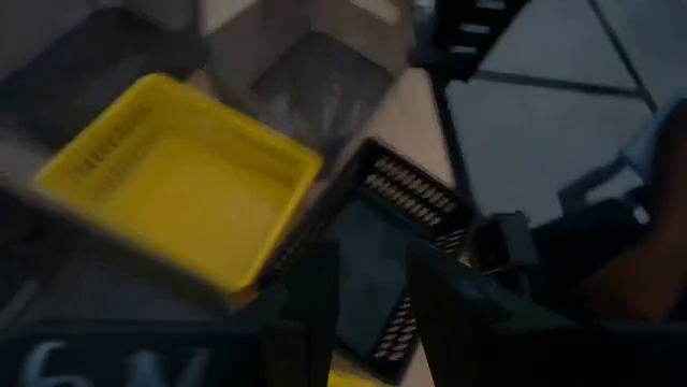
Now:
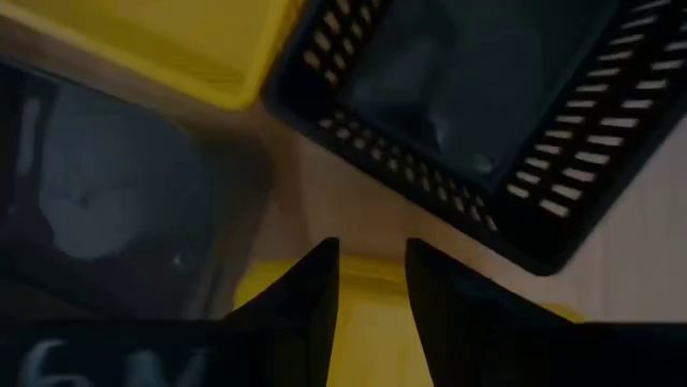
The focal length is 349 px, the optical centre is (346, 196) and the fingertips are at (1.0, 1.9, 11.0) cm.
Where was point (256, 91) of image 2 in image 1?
[251, 280]
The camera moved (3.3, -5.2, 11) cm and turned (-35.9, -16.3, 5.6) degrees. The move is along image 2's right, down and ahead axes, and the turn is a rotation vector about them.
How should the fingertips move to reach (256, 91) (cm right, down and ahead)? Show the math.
In image 1: (251, 280)
Lens distortion: small
Without the rotation = (251, 280) rotated by (35.9, 16.3, -5.6) degrees = (351, 56)
Shift in x = 351 - 256 = 95 px
Pixels from centre = 351 - 346 = 5 px
Depth = (focal length * move right - pixels from centre * move ahead) / shift = (349 * 3.3 - 5 * 11) / 95 = (1151.7 - 55) / 95 = 1096.7 / 95 = 11.5 cm
Right of the camera = (x - centre x) * depth / focal length = (256 - 346) * 11.5 / 349 = -3.0 cm
Down from the camera = (y - centre y) * depth / focal length = (91 - 196) * 11.5 / 349 = -3.5 cm
From the fingertips = (right, down, depth) - fingertips = (-3.0, -3.5, 11.5) - (1.0, 1.9, 11.0) = (-4.0, -5.4, 0.5) cm
If I closed now, would that point be between the fingertips? no
